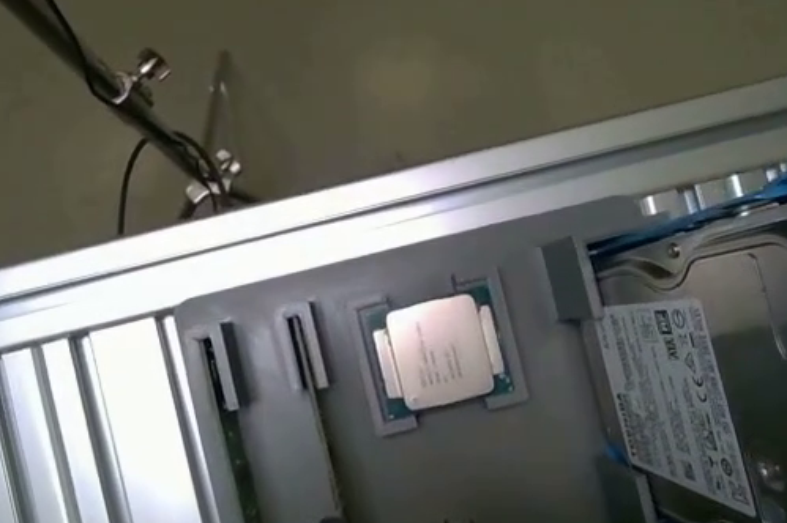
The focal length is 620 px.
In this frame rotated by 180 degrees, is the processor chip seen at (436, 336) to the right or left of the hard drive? right
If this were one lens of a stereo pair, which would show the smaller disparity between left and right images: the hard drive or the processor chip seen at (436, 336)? the processor chip
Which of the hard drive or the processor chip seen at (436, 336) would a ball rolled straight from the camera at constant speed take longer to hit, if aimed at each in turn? the processor chip
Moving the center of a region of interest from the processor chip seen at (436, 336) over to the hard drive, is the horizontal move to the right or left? right
